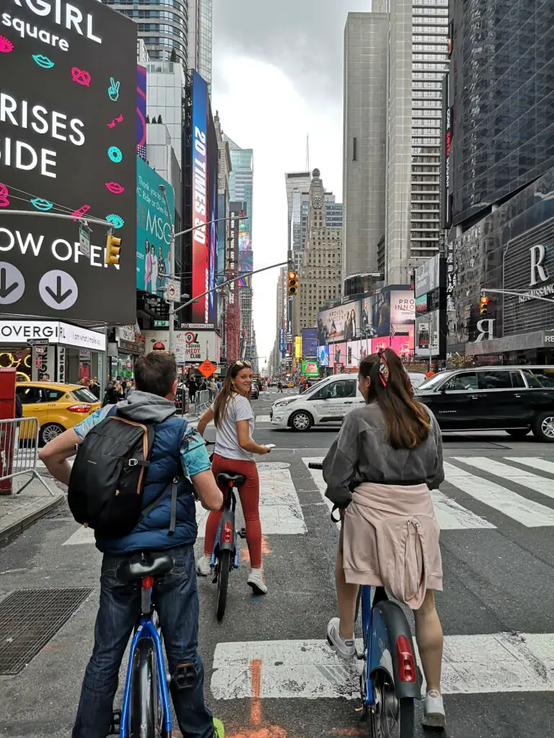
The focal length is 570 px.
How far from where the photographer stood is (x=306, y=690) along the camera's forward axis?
324 cm

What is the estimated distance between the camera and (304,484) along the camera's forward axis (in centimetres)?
916

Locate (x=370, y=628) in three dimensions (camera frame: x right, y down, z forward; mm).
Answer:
(462, 1285, 2811)

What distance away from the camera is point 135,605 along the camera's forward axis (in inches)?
95.1

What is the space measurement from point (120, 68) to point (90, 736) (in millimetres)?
36612

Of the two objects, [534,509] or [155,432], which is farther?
[534,509]

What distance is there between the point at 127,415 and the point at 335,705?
202 cm

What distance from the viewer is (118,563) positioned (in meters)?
2.39

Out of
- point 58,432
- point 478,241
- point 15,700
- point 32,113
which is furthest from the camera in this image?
point 478,241

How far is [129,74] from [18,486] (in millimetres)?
30882

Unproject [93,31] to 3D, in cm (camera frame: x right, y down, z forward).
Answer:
(-1012, -1863, 3134)

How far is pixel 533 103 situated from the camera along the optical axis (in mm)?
63094

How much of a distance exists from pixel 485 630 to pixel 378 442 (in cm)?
215

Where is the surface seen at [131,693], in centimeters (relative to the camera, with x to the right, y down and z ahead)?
(-58, 129, 226)

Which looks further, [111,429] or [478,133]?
[478,133]

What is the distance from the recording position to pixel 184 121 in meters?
69.6

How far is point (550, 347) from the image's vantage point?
5047 cm

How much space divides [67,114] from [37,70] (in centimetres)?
236

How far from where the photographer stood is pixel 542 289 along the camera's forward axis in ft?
172

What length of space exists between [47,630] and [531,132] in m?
72.6

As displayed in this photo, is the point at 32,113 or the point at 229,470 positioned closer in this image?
the point at 229,470

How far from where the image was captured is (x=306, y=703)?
3.11 metres

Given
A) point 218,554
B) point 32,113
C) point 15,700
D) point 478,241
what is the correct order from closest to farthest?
point 15,700, point 218,554, point 32,113, point 478,241
